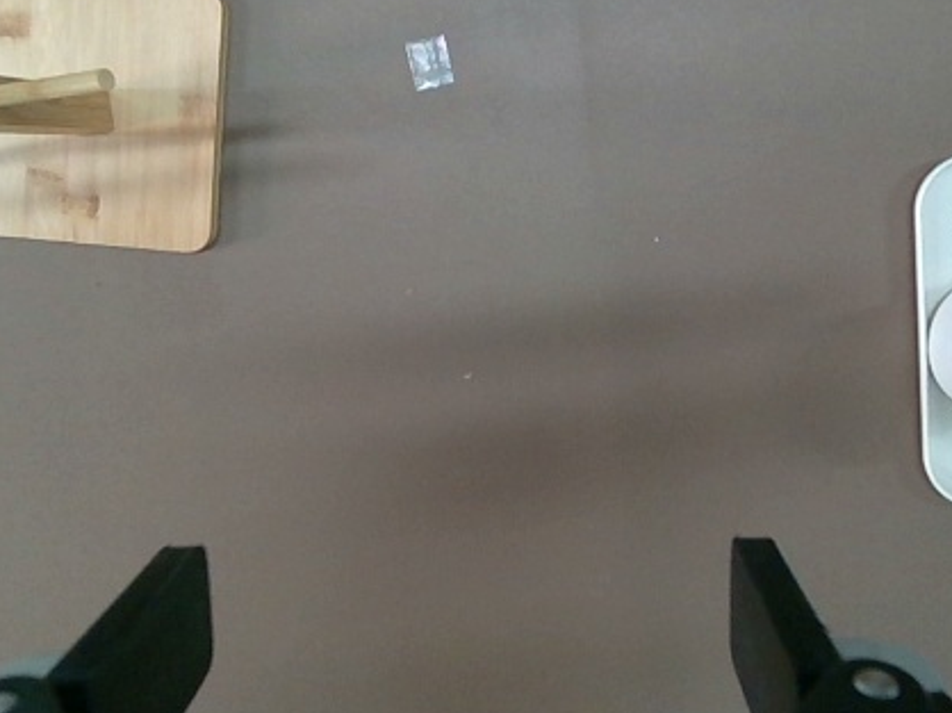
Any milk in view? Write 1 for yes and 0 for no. 0
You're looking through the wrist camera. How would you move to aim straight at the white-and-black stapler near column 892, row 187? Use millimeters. not visible
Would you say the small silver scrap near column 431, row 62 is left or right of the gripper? left
